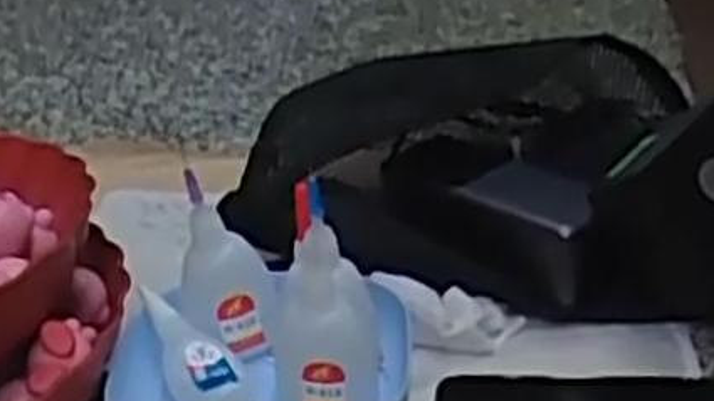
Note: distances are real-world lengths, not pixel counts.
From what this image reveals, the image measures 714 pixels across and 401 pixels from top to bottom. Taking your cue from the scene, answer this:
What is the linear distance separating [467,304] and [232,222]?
0.423 ft

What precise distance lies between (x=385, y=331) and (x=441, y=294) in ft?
0.12

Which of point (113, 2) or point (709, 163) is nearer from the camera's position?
point (709, 163)

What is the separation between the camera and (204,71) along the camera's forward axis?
970 mm

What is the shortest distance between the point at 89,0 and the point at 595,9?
0.47 m

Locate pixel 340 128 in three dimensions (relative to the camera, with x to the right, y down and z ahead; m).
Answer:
(-0.010, -0.041, 0.729)

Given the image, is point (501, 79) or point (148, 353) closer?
point (148, 353)

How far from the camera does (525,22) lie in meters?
1.03

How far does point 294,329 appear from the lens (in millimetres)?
548

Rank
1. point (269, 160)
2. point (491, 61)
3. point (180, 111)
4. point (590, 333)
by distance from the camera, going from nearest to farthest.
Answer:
point (590, 333) < point (269, 160) < point (491, 61) < point (180, 111)

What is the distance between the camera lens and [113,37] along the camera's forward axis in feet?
3.52

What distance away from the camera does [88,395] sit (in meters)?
0.56

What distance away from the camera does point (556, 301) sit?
0.63m

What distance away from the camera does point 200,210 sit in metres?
0.59

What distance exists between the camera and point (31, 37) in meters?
1.09

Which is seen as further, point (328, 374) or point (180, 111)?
point (180, 111)

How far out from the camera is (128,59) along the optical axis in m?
1.02

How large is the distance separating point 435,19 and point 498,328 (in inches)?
18.43

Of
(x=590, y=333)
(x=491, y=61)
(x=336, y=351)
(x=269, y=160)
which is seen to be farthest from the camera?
(x=491, y=61)

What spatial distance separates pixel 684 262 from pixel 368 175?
0.553 ft

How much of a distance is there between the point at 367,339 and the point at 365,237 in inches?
3.03

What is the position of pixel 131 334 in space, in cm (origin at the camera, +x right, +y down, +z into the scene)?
(-11.0, 6.6, 61.4)

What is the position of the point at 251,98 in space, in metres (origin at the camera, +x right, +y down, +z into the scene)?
(-0.078, -0.075, 0.926)
